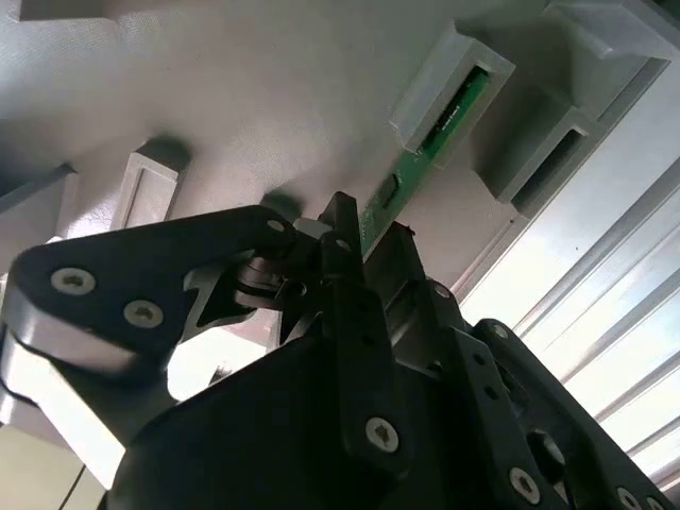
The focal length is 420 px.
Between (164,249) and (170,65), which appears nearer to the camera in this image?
(164,249)

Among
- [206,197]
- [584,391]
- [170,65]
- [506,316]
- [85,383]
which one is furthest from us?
[584,391]

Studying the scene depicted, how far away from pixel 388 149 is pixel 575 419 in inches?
4.02

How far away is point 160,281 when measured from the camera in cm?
8.0

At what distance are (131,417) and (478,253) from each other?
14.6 cm

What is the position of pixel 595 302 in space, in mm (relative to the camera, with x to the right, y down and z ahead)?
(119, 23, 194)

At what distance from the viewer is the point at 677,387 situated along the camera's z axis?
0.220 m

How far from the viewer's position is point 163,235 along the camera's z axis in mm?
92

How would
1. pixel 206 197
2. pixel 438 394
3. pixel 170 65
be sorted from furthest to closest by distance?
pixel 206 197 → pixel 170 65 → pixel 438 394

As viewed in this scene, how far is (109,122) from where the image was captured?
6.00 inches

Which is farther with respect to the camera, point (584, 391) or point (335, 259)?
point (584, 391)

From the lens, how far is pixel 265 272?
0.112m

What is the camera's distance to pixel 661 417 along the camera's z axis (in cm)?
23.3

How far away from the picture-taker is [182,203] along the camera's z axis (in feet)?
0.549

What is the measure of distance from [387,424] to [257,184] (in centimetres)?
11.6

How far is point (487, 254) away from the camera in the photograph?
182 mm

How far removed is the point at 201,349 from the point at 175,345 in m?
0.161

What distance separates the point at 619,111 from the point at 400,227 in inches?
3.51

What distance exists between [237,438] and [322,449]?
0.045ft

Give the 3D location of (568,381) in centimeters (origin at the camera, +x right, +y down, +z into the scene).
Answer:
(12.2, 6.9, 22.2)

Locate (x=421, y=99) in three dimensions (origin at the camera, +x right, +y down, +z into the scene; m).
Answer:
(0.026, -0.048, 0.132)

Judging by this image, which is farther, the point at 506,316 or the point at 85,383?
the point at 506,316

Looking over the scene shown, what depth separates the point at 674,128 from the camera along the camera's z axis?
0.496ft
